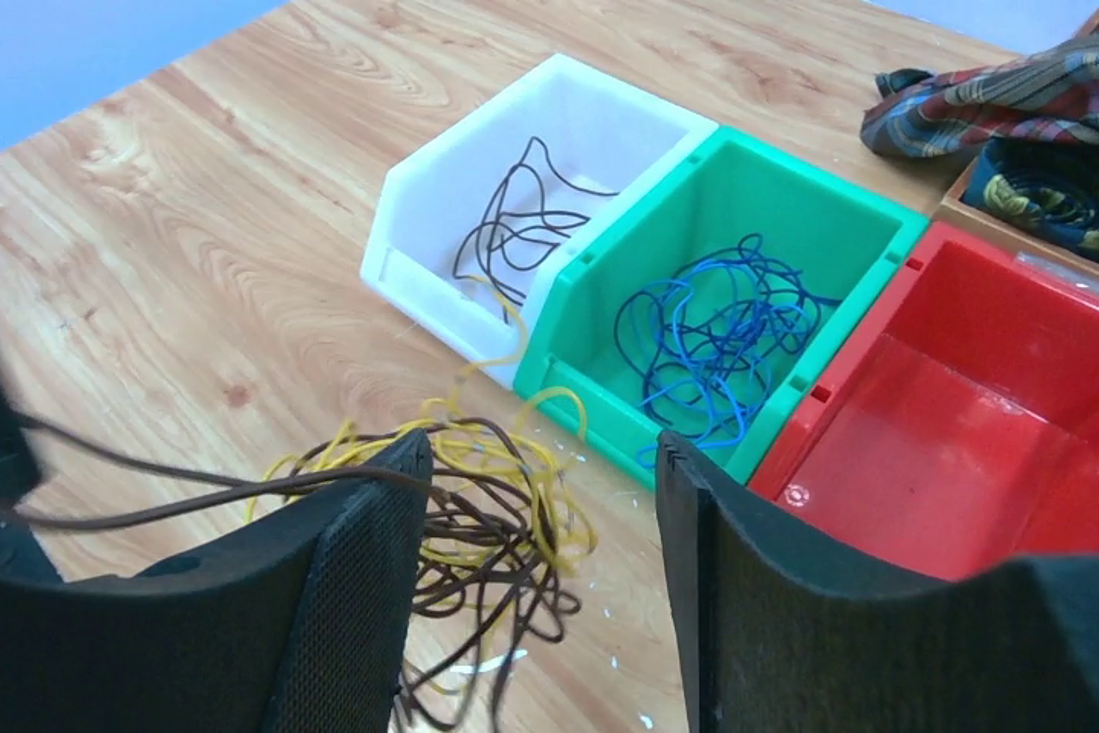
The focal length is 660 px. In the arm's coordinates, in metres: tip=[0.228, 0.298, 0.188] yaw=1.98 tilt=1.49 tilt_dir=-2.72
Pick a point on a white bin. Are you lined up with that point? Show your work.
White bin: pixel (618, 136)
Where the gripper would land, going straight down: (574, 638)
Offset right in the image ≈ 0.028 m
Offset up in the image ≈ 0.281 m
Image right, in the arm's axes = (cos(yaw), sin(yaw)) = (cos(1.98), sin(1.98)) = (-0.398, 0.917)
Image up, in the arm's axes = (-sin(yaw), cos(yaw)) = (-0.917, -0.398)
Move = offset right × image right + offset up × image up = 0.028 × (-0.398, 0.917) + 0.281 × (-0.917, -0.398) = (-0.269, -0.086) m
New position = tip + move = (0.228, 0.298) + (-0.269, -0.086) = (-0.041, 0.212) m
Distance to move = √((-0.269)² + (-0.086)²) = 0.282 m
Lined up (within 0.02 m)? 0.282 ≥ 0.02, so no
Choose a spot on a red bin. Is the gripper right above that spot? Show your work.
Red bin: pixel (974, 446)
Where the gripper would land, going straight down: (574, 638)
Offset right in the image ≈ 0.203 m
Offset up in the image ≈ 0.089 m
Image right, in the arm's axes = (cos(yaw), sin(yaw)) = (cos(1.98), sin(1.98)) = (-0.398, 0.917)
Image up, in the arm's axes = (-sin(yaw), cos(yaw)) = (-0.917, -0.398)
Move = offset right × image right + offset up × image up = 0.203 × (-0.398, 0.917) + 0.089 × (-0.917, -0.398) = (-0.162, 0.151) m
New position = tip + move = (0.228, 0.298) + (-0.162, 0.151) = (0.066, 0.449) m
Distance to move = √((-0.162)² + 0.151²) = 0.221 m
Lined up (within 0.02 m)? 0.221 ≥ 0.02, so no
